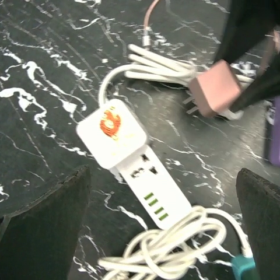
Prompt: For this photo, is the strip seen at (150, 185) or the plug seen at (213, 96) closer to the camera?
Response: The plug, by the look of it.

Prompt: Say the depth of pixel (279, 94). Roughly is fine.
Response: It's about 225 millimetres away.

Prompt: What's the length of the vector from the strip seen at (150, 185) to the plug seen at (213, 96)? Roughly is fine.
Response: They're about 137 millimetres apart.

